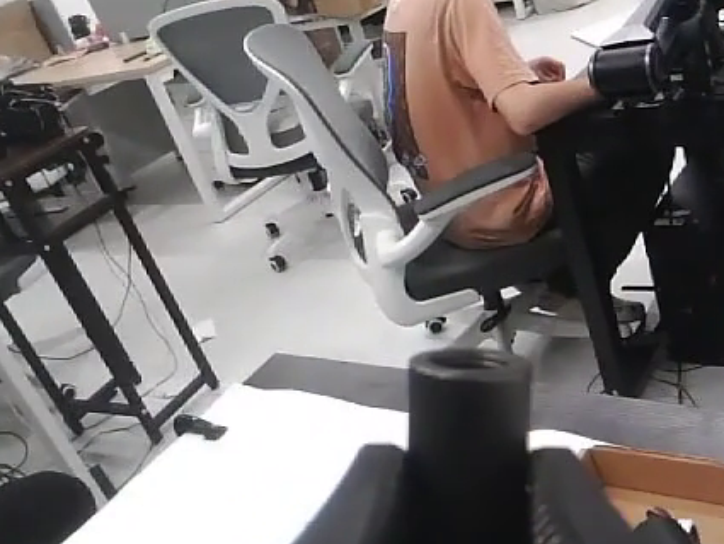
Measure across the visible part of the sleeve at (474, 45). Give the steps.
Real span ≈ 11.2 cm
Opposite edges: (454, 57), (504, 28)
Span in the image = √((504 − 454)² + (57 − 28)²) = 58 px
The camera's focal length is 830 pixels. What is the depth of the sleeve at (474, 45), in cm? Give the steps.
Distance from the camera = focal length × real span / span in the image = 830 × 11.2 / 58 = 160.3 cm
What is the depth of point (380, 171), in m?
1.80
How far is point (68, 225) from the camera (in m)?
2.24
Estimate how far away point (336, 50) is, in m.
3.63
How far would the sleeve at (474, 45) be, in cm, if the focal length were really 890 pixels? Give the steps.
Distance from the camera = focal length × real span / span in the image = 890 × 11.2 / 58 = 171.9 cm
